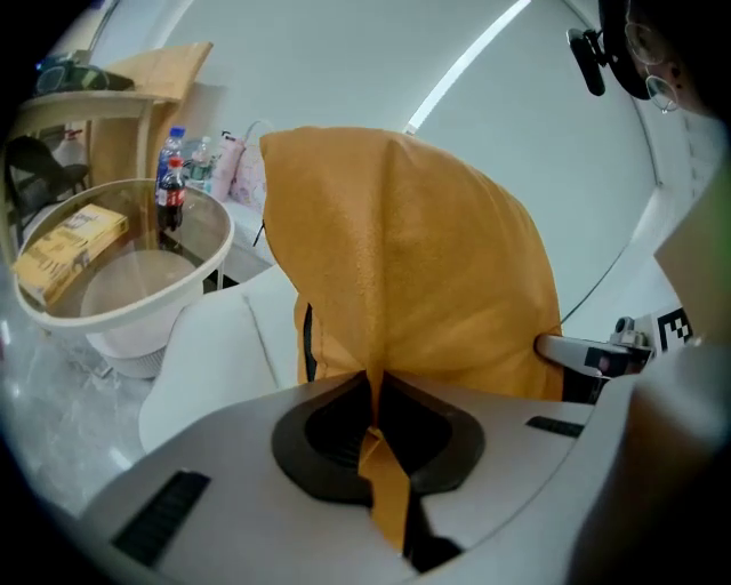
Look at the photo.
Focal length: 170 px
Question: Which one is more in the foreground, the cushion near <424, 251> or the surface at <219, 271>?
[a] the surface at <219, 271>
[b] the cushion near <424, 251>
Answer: b

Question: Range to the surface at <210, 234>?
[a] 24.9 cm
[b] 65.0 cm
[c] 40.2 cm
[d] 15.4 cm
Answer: c

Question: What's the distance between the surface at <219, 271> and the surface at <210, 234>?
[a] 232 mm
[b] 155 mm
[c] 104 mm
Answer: b

